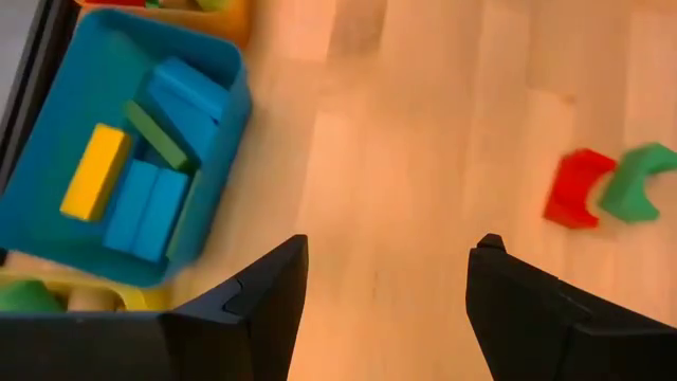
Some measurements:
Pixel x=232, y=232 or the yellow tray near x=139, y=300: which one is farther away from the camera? Pixel x=232, y=232.
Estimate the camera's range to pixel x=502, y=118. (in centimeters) 31.2 cm.
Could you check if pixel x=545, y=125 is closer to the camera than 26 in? Yes.
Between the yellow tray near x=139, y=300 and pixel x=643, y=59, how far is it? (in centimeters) 48.0 cm.
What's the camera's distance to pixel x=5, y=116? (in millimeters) 289 mm.
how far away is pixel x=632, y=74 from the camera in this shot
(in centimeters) 31.9 cm.
